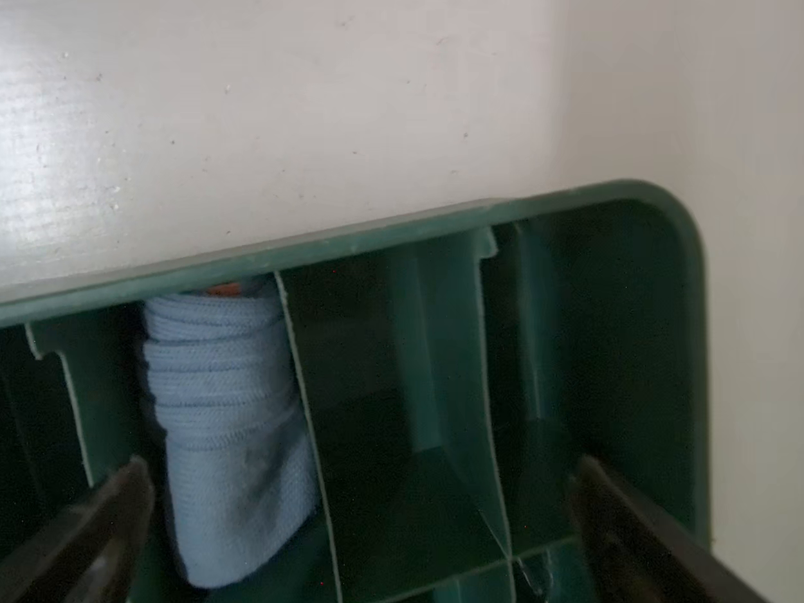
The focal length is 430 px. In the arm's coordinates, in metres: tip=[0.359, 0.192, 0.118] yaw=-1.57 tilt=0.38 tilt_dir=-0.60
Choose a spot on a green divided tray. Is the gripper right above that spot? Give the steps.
Green divided tray: pixel (471, 387)
Spot straight below the gripper: (303, 322)
Gap right in the picture ≈ 0.059 m
Gap up in the picture ≈ -0.014 m
Picture right, in the arm's axes = (cos(yaw), sin(yaw)) = (cos(-1.57), sin(-1.57)) = (0.001, -1.000)
Picture up, in the arm's axes = (-sin(yaw), cos(yaw)) = (1.000, 0.001)
Move = gap right × picture right + gap up × picture up = 0.059 × (0.001, -1.000) + (-0.014) × (1.000, 0.001) = (-0.014, -0.059) m
Goal = tip + move = (0.359, 0.192) + (-0.014, -0.059) = (0.345, 0.133) m
Length of the move = √((-0.014)² + (-0.059)²) = 0.061 m
Lined up (within 0.02 m)? 0.061 ≥ 0.02, so no
